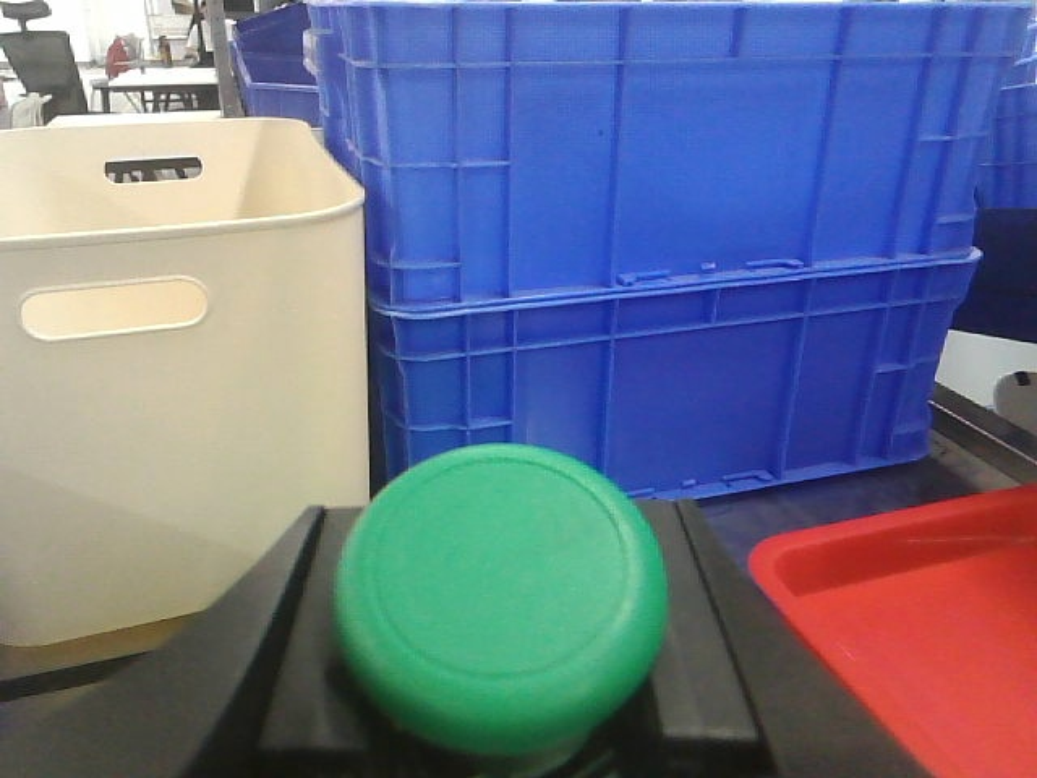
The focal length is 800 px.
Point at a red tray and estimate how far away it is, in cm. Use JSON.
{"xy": [916, 598], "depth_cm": 47.3}
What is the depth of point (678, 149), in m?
0.463
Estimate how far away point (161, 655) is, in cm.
8.0
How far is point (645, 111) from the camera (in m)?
0.448
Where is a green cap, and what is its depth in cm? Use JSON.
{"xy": [503, 576], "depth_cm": 8.7}
